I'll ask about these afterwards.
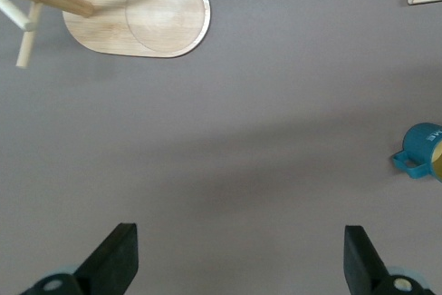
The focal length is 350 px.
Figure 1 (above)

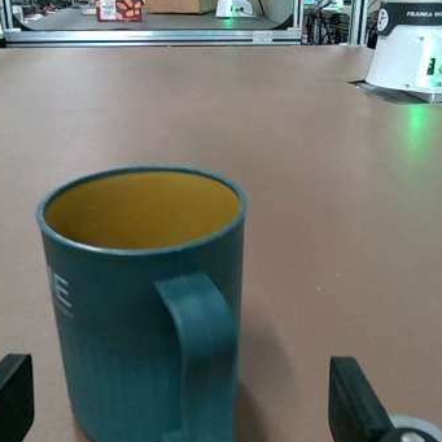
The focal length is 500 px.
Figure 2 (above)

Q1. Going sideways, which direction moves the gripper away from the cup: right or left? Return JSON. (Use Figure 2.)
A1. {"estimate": "right"}

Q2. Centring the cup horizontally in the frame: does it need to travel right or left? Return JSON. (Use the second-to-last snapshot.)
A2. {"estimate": "left"}

